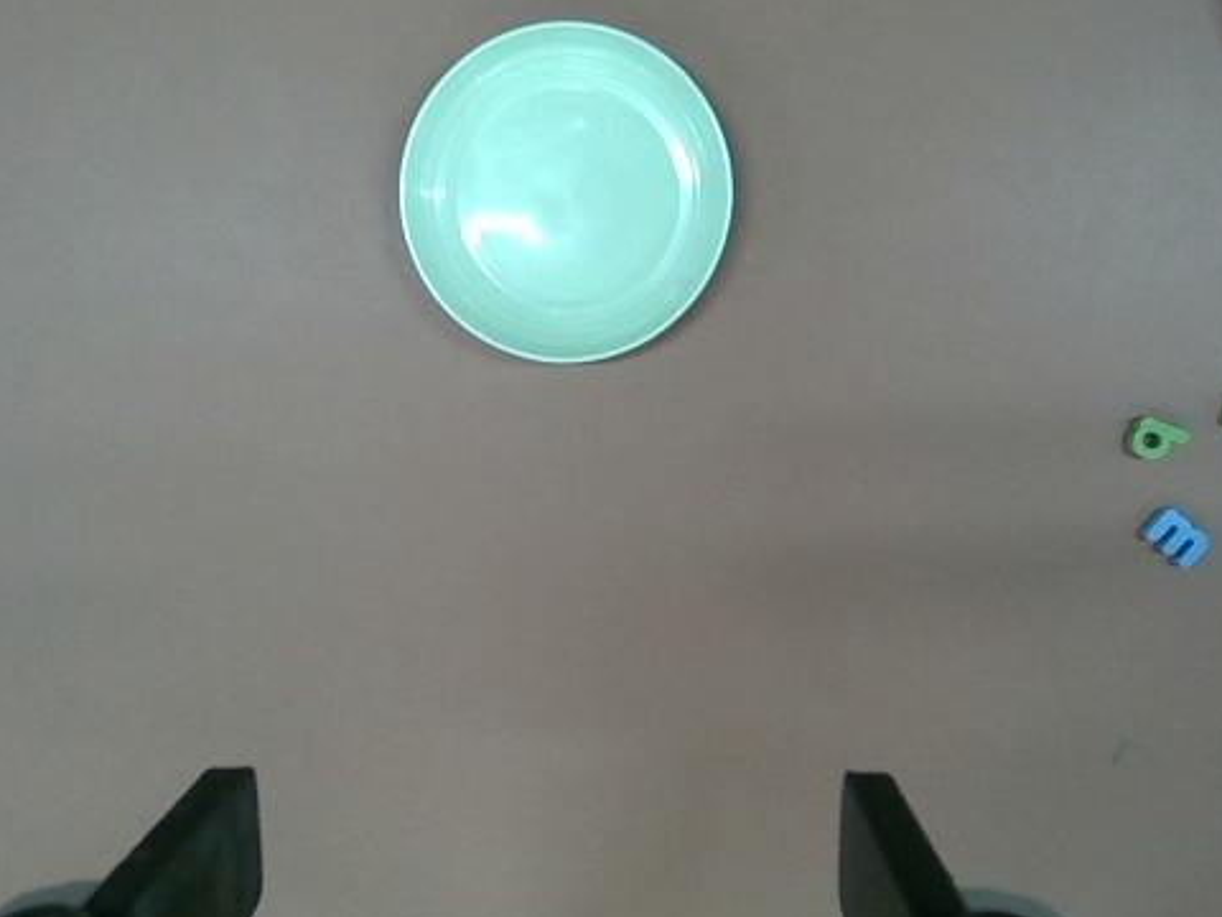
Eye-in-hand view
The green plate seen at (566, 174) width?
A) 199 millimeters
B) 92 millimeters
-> A) 199 millimeters
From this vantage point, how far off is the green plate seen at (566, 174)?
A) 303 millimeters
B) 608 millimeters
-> B) 608 millimeters
